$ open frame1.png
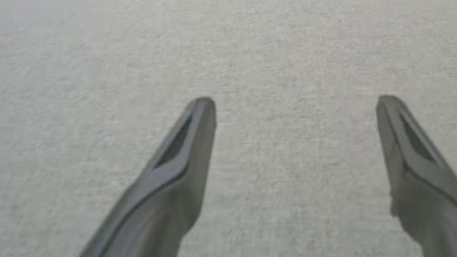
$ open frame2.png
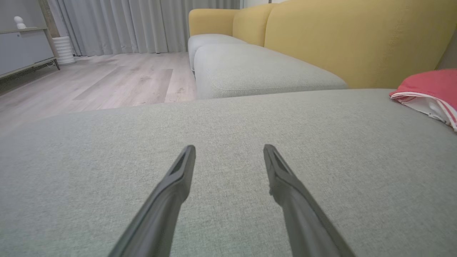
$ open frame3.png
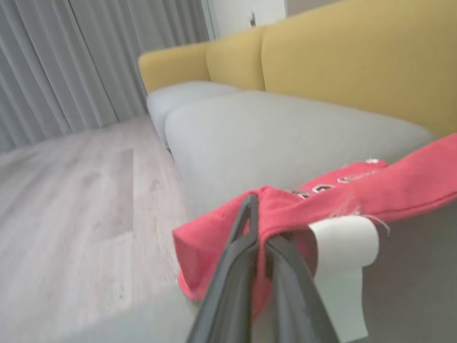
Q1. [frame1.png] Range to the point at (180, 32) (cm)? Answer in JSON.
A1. {"value_cm": 30.9}

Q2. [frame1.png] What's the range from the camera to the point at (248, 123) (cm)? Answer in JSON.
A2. {"value_cm": 22.5}

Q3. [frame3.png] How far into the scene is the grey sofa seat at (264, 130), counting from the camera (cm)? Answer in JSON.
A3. {"value_cm": 68.3}

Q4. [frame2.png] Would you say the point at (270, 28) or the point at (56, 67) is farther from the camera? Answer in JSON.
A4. {"value": "point at (56, 67)"}

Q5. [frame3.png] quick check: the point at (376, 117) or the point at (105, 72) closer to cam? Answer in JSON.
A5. {"value": "point at (376, 117)"}

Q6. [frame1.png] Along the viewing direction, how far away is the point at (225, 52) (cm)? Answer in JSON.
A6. {"value_cm": 28.1}

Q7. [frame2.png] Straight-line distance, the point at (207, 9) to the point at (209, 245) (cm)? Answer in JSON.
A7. {"value_cm": 300.0}

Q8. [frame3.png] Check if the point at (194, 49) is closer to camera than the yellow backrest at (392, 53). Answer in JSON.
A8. {"value": false}

